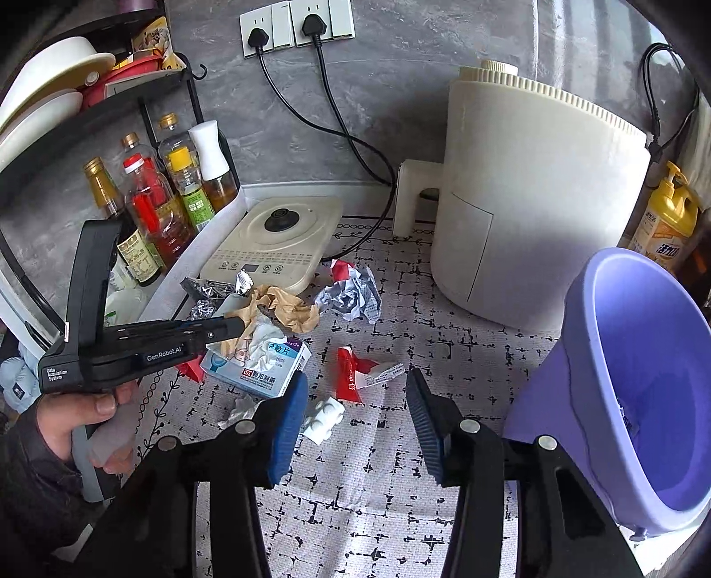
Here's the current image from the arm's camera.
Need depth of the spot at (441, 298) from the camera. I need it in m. Approx. 0.319 meters
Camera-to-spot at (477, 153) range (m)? Approx. 0.174 meters
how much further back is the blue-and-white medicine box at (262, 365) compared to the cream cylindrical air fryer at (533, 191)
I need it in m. Approx. 0.080 meters
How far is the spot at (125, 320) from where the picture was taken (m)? Approx. 0.311 meters
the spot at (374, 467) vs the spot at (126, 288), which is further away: The spot at (126, 288)
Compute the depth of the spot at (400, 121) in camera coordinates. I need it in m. Approx. 0.333 meters
